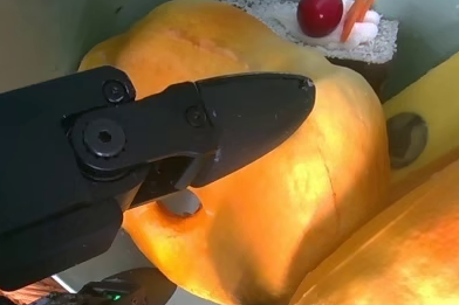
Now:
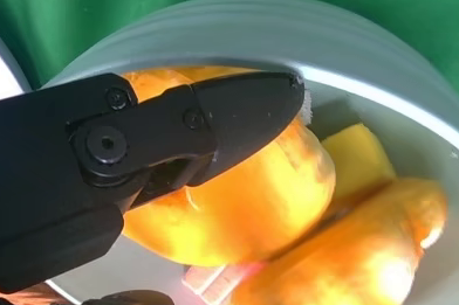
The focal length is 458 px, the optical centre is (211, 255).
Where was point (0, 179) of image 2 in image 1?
on the gripper
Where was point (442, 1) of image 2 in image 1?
out of view
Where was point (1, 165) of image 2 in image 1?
on the gripper
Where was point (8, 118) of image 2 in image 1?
on the gripper
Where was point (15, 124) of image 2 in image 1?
on the gripper
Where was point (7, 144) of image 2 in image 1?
on the gripper
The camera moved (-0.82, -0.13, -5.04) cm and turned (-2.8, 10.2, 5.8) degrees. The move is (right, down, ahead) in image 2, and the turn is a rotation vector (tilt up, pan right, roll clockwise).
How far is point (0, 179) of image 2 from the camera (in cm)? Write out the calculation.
In image 1: it moves with the camera, so can't triangulate
Depth ~ 7.0 cm
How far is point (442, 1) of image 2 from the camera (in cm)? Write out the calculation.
In image 1: out of view, so can't triangulate
Depth ~ 16.7 cm
